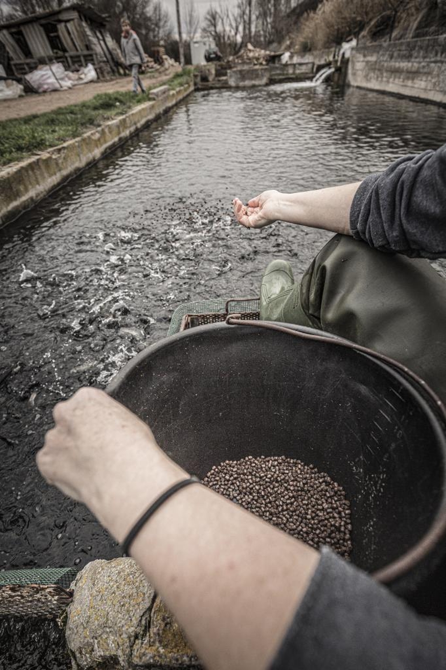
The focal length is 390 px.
Looking at this photo, what's the depth of the surface at 294,502? 596 millimetres
Compare the depth of the black elastic bracelet near 153,510 and the green rubber boot near 275,289. Which is farther? the green rubber boot
Distance of the dark gray sleeve cuff near 361,203 from the lens? 529 millimetres
Say how far the dark gray sleeve cuff near 361,203 is from the black elastic bracelet near 153,510. 462 millimetres
For this image, is the camera closer to the gray sweater sleeve near 405,206 or not, when compared with the surface at 119,313? yes
The surface at 47,558 is how far from the camera? 639 millimetres
I'd like the distance from the camera to the surface at 234,406. 627 millimetres
